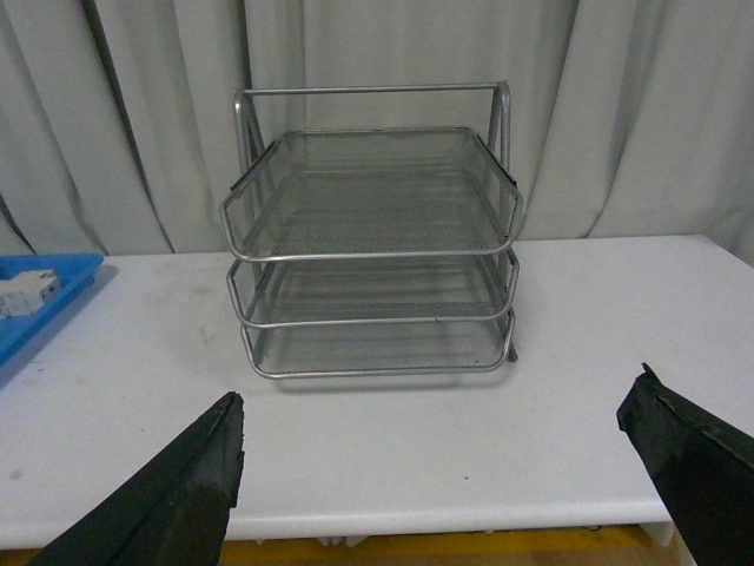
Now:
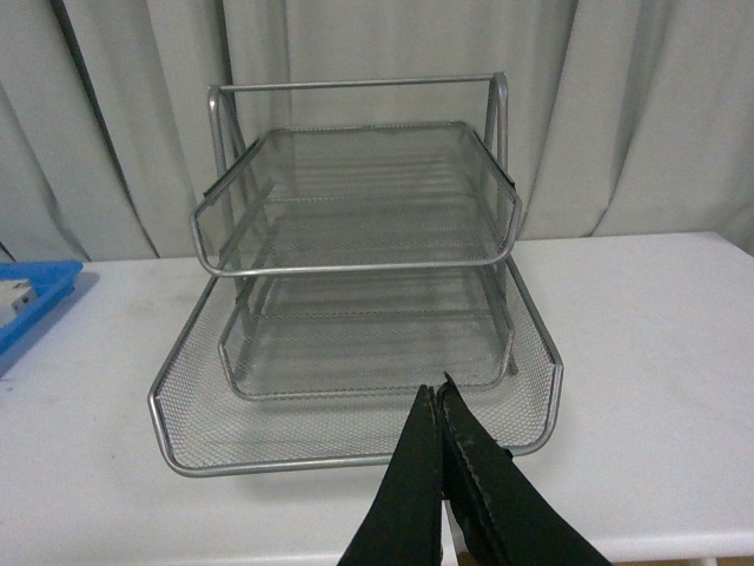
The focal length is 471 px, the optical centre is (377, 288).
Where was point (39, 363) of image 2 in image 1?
[66, 347]
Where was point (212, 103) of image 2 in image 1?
[237, 105]
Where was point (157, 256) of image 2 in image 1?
[172, 251]
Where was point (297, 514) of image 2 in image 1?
[316, 480]
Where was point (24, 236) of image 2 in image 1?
[46, 230]
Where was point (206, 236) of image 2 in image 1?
[234, 225]
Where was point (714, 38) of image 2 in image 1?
[701, 52]
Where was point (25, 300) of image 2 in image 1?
[51, 289]
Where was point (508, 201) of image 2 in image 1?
[510, 197]
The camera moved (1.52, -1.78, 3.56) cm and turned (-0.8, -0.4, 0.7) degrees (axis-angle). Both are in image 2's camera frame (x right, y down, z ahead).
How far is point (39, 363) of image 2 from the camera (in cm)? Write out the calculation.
In image 1: (66, 347)
Lens distortion: small
With the camera's turn undone = (66, 347) rotated by (0.8, 0.4, -0.7) degrees = (72, 344)
Parallax in x = 72 - 39 = 33 px
Pixels from centre = 72 - 377 = -305 px
Depth = (focal length * move right - pixels from centre * move ahead) / parallax = (471 * 1.52 - (-305) * 3.56) / 33 = (715.92 - (-1085.8)) / 33 = 1801.72 / 33 = 54.6 cm
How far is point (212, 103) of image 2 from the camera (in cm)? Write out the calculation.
In image 1: (237, 105)
Lens distortion: small
With the camera's turn undone = (237, 105) rotated by (0.8, 0.4, -0.7) degrees = (238, 99)
Parallax in x = 238 - 212 = 26 px
Pixels from centre = 238 - 377 = -139 px
Depth = (focal length * move right - pixels from centre * move ahead) / parallax = (471 * 1.52 - (-139) * 3.56) / 26 = (715.92 - (-494.84)) / 26 = 1210.76 / 26 = 46.6 cm
